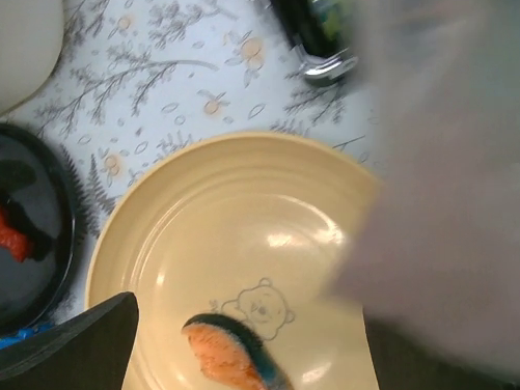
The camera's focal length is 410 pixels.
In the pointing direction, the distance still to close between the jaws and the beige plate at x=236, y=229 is 0.084 meters.
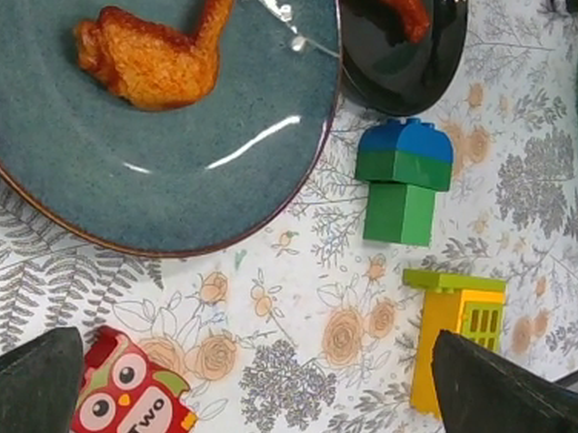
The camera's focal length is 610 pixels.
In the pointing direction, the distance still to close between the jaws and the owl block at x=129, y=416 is 0.049 meters.
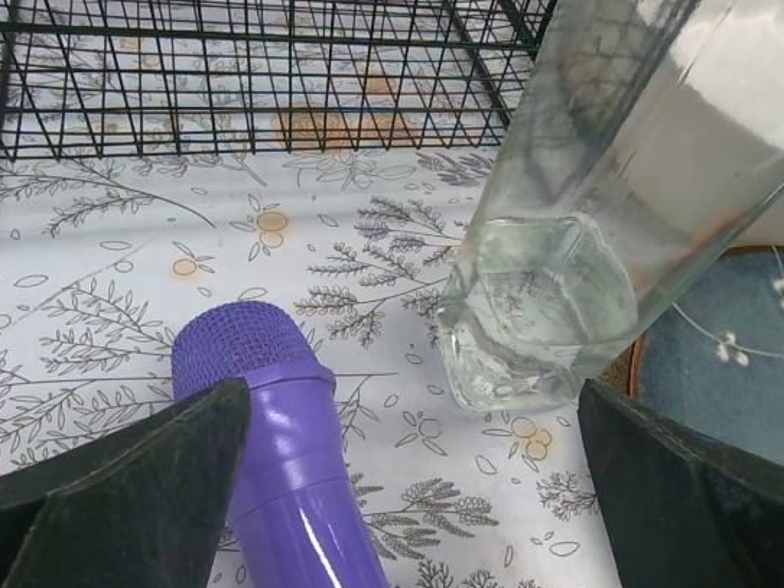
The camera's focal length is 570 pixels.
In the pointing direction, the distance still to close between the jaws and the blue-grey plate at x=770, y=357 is 0.067 meters.
